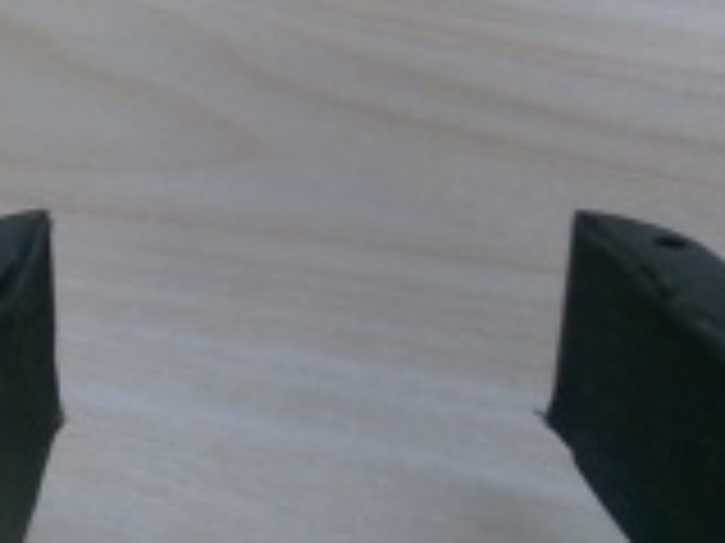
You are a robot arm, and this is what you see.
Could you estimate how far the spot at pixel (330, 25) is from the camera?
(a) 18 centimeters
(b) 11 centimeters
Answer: a
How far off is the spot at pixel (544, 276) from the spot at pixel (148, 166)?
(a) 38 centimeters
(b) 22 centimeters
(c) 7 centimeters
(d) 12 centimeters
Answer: c
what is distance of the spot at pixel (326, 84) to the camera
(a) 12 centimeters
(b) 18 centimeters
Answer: b
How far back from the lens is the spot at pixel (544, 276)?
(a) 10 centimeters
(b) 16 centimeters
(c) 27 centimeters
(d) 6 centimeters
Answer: b
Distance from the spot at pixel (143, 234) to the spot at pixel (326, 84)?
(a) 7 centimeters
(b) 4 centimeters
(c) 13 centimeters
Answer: b
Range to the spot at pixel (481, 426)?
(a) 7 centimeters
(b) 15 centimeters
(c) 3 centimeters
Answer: b
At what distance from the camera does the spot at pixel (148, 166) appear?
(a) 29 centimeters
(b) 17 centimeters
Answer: b
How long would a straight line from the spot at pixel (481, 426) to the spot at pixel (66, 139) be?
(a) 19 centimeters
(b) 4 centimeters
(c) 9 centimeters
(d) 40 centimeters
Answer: c
